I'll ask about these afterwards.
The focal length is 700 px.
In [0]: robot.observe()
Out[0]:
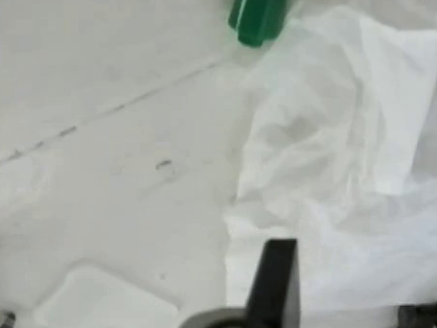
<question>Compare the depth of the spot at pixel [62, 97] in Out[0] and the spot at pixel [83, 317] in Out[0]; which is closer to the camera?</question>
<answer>The spot at pixel [62, 97] in Out[0].</answer>
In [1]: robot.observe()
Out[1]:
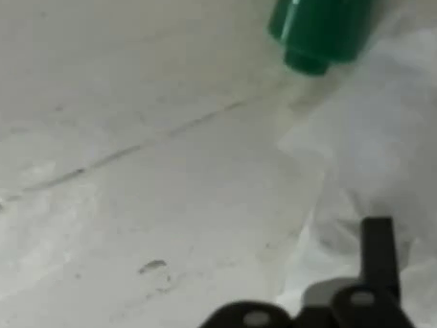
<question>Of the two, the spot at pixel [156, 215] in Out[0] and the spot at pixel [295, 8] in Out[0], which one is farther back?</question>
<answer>The spot at pixel [156, 215] in Out[0].</answer>
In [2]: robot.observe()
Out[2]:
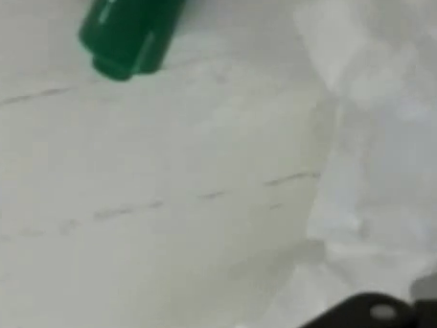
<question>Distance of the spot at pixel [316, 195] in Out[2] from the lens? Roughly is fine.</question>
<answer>8 in.</answer>
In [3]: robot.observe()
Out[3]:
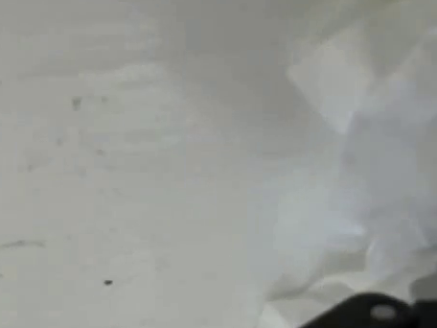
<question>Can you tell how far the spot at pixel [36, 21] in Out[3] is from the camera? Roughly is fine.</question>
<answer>5 in.</answer>
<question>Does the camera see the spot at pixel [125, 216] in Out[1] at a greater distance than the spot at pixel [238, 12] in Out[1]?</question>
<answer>Yes.</answer>
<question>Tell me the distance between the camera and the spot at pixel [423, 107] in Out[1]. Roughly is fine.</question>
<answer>6 in.</answer>
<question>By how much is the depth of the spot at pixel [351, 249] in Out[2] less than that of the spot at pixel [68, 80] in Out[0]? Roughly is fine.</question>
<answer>3 in.</answer>
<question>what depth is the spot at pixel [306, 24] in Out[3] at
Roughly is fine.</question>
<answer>5 in.</answer>
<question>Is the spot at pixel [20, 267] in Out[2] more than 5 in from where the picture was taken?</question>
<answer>Yes.</answer>
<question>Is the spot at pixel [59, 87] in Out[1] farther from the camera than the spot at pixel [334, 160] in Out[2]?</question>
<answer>No.</answer>
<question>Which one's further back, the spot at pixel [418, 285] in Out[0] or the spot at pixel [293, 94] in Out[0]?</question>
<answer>The spot at pixel [418, 285] in Out[0].</answer>
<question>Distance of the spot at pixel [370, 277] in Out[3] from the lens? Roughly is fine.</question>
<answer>7 in.</answer>
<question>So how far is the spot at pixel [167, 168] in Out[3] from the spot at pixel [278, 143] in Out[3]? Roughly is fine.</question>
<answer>1 in.</answer>
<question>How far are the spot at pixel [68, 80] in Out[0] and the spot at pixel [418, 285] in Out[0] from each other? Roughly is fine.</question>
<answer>7 in.</answer>
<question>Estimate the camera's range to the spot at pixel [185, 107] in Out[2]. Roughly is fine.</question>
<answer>7 in.</answer>
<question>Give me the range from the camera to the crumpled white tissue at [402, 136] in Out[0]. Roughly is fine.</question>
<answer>11 in.</answer>
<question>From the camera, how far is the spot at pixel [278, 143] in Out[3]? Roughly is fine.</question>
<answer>6 in.</answer>
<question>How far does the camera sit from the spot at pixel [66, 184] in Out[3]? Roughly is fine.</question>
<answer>6 in.</answer>
